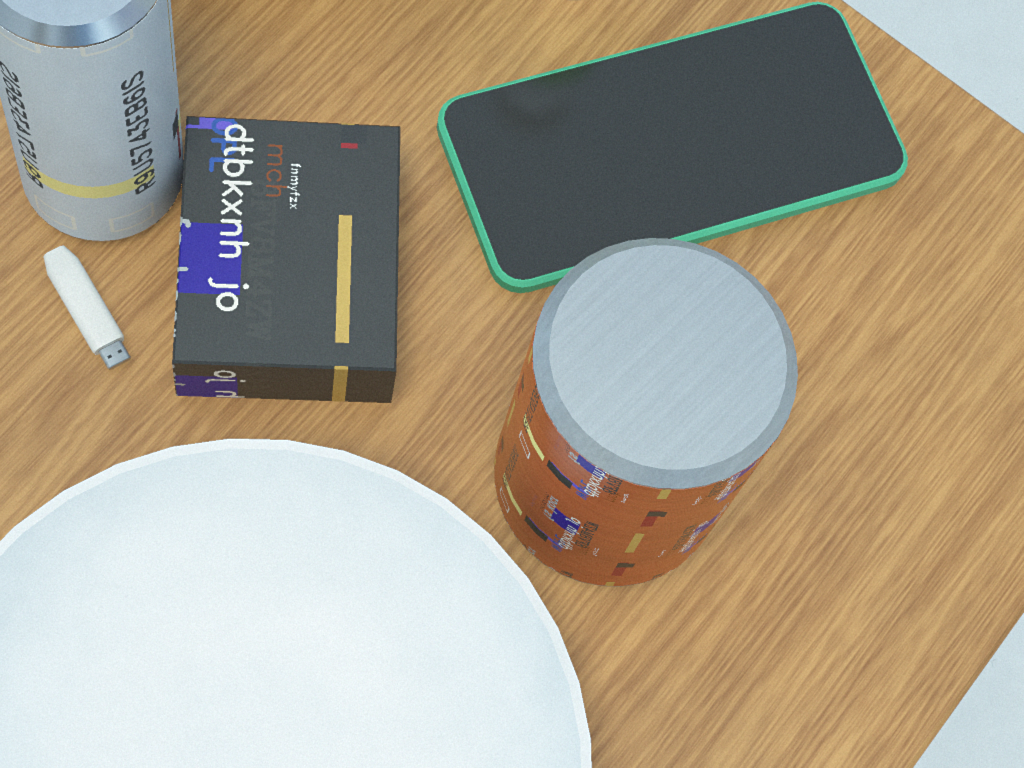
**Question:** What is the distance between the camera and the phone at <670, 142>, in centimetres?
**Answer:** 69.5 centimetres

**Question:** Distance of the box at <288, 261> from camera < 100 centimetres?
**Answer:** Yes

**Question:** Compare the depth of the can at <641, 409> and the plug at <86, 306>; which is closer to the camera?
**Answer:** The can

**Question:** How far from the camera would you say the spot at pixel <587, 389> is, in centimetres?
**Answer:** 55.0 centimetres

